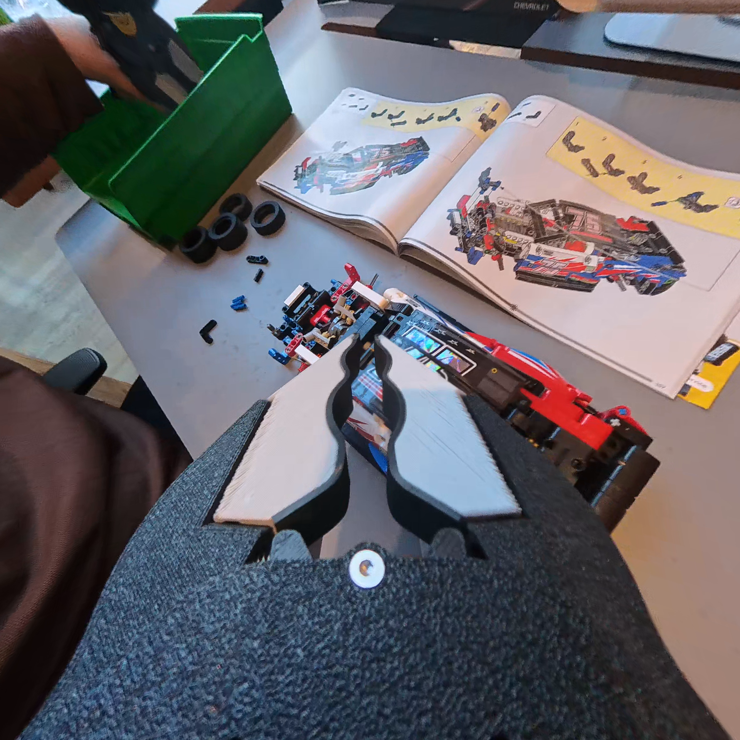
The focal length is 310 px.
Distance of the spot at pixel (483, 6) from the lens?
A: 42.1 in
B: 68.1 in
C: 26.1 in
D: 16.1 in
D: 16.1 in
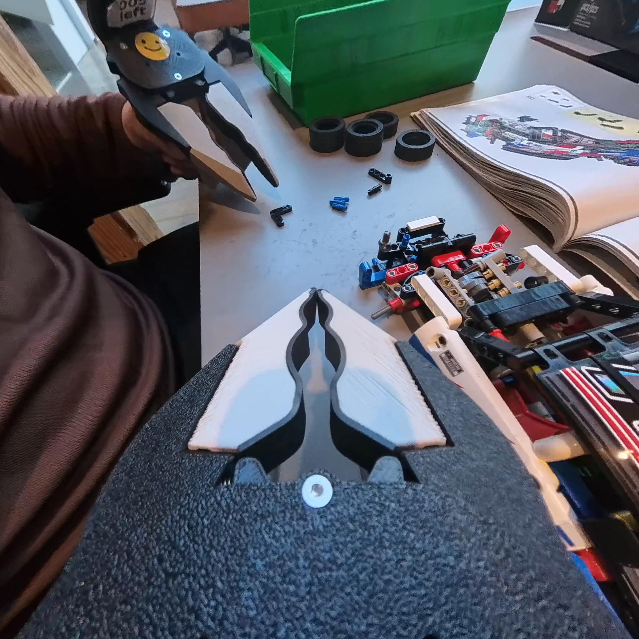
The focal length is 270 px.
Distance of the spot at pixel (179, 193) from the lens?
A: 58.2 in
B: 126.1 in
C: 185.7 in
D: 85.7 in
A: 58.2 in
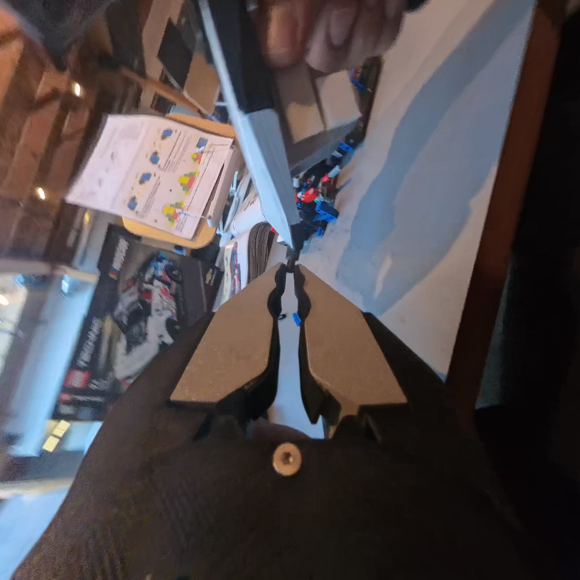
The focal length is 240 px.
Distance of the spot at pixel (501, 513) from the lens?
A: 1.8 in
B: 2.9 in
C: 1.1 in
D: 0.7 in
A: 1.8 in
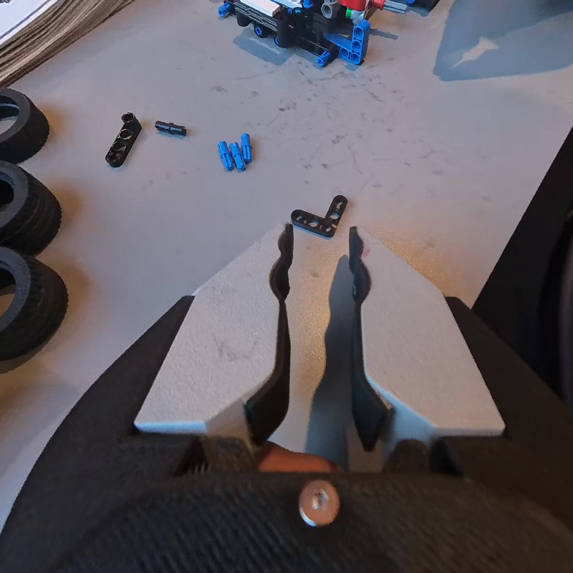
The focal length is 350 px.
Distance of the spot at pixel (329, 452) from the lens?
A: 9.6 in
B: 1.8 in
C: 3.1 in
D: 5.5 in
D: 5.5 in
